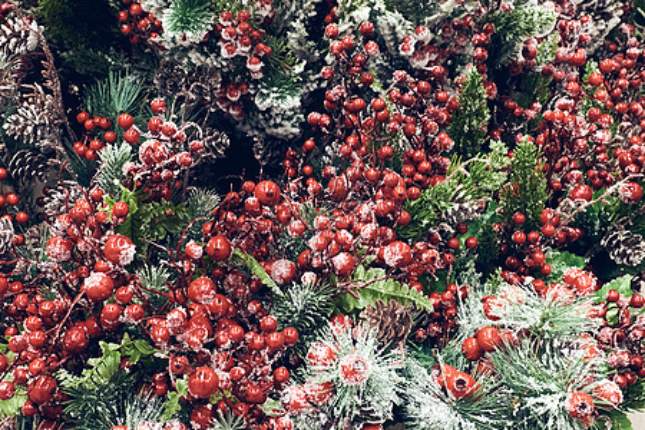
Input: Depth to the green leaf at (380, 291), please. Measure in m.
Output: The camera is 0.802 metres from the green leaf at (380, 291).
Input: please estimate depth for the pine branch at (525, 187)
Measure in m.
Output: The pine branch at (525, 187) sits about 0.863 metres away.
Input: i need the depth for the evergreen sprig at (457, 189)
Measure in m.
Output: I'd estimate 0.869 metres.
Input: Is the fir branch at (526, 311) nearer than 0.3 metres to the camera or not? Yes or no?
Output: No
Input: Pick the nearer of point (559, 46) and point (394, 334).
Output: Point (394, 334), by the look of it.
Input: Where along the depth axis is the cluster of red berries at (242, 48), counting from the camera? Measure in m.
Output: Depth: 0.913 metres.
Input: Estimate the camera's range to point (536, 166). Measure in m.
Output: Roughly 0.875 metres.
Input: depth from camera for point (601, 234)
Measure in m.
Output: I'd estimate 0.940 metres.
